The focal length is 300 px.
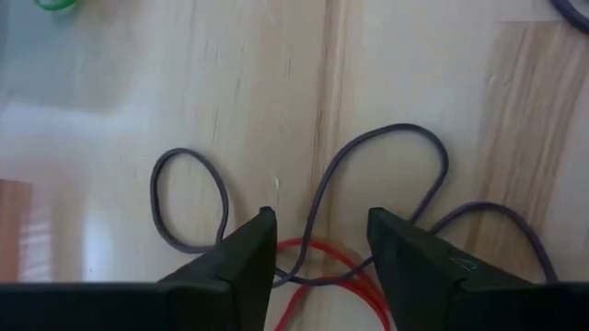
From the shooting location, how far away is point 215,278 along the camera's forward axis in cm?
5.9

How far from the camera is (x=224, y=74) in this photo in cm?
12.1

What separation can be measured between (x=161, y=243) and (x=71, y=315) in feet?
0.325

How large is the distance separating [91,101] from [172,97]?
0.043 metres

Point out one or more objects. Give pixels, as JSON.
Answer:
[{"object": "dark wavy strand", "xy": [403, 127]}]

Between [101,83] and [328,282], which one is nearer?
[328,282]

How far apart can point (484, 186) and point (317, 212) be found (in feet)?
0.192

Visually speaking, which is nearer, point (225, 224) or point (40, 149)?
point (225, 224)

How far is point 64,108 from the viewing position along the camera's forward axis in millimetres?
140

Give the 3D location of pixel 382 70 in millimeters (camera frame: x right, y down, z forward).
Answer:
(31, -35, 107)

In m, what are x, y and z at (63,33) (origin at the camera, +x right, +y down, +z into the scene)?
(-0.110, -0.064, 0.140)

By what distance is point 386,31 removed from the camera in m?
0.107

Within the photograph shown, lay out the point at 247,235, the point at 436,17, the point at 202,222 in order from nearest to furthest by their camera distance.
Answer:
the point at 247,235 < the point at 436,17 < the point at 202,222

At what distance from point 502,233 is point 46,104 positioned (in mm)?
202

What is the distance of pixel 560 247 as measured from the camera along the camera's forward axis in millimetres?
95

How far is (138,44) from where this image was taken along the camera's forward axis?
13.0 cm

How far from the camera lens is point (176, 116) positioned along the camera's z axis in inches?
4.98

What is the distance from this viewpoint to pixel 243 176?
0.393ft
